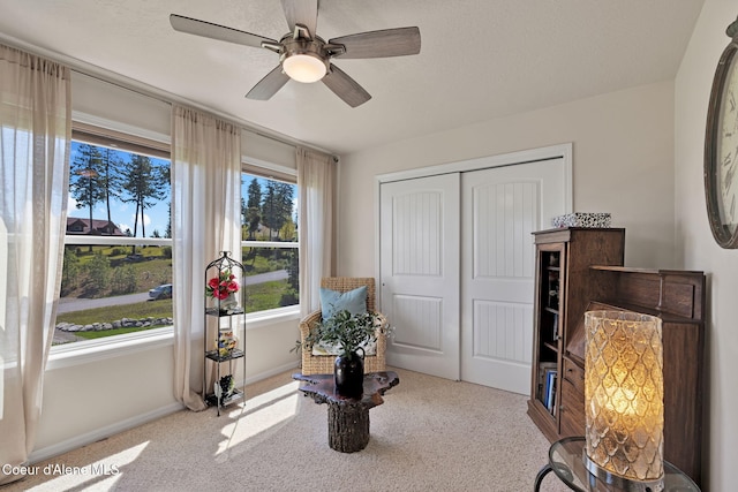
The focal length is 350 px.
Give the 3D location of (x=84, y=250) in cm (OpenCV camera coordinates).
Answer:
(-200, 3, 244)

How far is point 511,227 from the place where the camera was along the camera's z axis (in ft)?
10.5

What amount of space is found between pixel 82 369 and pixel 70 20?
82.4 inches

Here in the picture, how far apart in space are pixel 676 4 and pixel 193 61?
2.71m

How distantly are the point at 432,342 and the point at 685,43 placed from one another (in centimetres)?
301

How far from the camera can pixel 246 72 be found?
2.37 metres

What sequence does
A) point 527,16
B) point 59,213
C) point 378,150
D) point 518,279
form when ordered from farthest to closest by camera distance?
1. point 378,150
2. point 518,279
3. point 59,213
4. point 527,16

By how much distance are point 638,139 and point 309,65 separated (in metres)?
2.50

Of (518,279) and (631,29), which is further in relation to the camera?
(518,279)

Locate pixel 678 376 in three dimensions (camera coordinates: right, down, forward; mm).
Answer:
(1422, 599, 1593)

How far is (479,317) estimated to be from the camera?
3.41 metres

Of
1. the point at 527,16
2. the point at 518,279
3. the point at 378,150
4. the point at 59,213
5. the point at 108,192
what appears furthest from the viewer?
the point at 378,150

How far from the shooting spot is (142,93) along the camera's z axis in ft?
8.56

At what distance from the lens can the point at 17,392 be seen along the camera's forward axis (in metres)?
1.98

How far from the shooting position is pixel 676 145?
2459 millimetres

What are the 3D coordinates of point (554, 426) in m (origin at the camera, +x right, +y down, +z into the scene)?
(1.24, 1.21, 2.31)

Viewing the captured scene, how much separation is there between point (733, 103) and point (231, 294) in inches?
122

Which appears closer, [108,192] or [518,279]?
[108,192]

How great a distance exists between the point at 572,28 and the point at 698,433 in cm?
211

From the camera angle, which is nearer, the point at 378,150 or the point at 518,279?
the point at 518,279

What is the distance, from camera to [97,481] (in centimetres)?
194

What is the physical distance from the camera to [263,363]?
11.5 ft

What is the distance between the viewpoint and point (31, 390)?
6.66 ft
